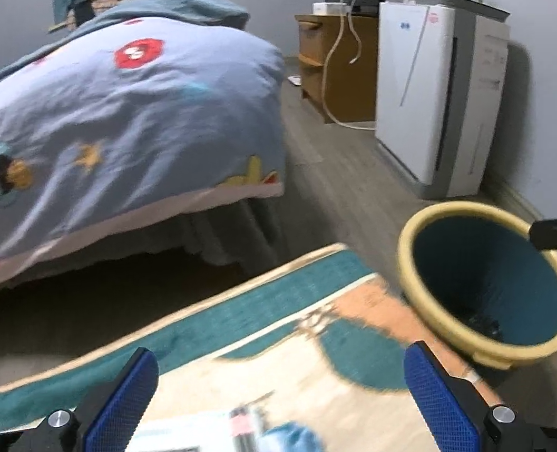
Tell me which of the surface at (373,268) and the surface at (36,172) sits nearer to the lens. surface at (36,172)
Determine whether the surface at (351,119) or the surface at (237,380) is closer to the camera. surface at (237,380)
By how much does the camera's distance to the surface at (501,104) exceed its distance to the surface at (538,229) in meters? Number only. 0.630
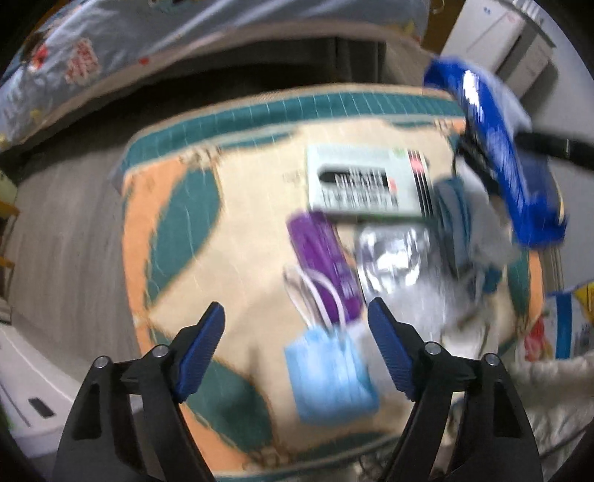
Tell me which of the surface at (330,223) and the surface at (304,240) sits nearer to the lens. surface at (304,240)
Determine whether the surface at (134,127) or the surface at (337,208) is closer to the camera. surface at (337,208)
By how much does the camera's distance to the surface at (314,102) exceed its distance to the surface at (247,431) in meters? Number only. 0.095
